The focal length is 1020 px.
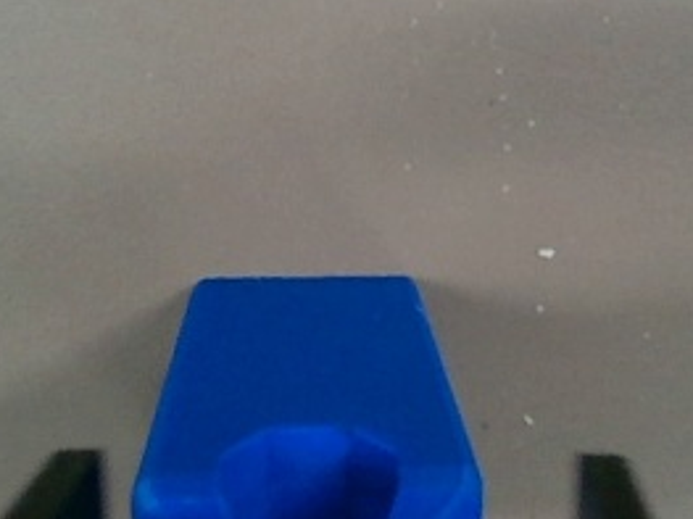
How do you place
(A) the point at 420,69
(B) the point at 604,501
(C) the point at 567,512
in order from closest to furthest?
(B) the point at 604,501
(A) the point at 420,69
(C) the point at 567,512

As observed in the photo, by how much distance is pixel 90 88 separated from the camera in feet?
0.640

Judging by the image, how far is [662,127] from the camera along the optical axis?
205mm

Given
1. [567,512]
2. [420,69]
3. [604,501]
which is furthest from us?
[567,512]

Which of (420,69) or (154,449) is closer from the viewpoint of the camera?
(154,449)

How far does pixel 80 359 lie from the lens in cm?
21.2

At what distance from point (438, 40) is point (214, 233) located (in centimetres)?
5.9

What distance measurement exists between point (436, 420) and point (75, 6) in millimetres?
103

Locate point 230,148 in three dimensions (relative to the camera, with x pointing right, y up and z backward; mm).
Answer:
(-23, 22, -201)

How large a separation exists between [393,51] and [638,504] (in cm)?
10.2

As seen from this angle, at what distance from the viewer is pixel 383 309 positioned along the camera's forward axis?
0.637 ft

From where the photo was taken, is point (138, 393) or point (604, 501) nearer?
point (604, 501)

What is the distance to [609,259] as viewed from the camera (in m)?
0.213

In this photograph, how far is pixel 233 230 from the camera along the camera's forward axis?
0.675ft

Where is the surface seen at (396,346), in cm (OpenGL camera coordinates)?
(0.9, -1.5, -17.8)

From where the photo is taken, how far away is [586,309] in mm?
217

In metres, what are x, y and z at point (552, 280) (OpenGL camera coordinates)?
(0.043, -0.004, -0.214)

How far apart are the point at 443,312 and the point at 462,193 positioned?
0.026m

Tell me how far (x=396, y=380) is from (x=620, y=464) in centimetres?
4.0

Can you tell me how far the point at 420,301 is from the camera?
202mm

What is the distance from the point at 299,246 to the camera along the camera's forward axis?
0.208 meters

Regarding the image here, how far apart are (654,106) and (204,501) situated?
12.2 cm

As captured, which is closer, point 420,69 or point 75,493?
point 75,493
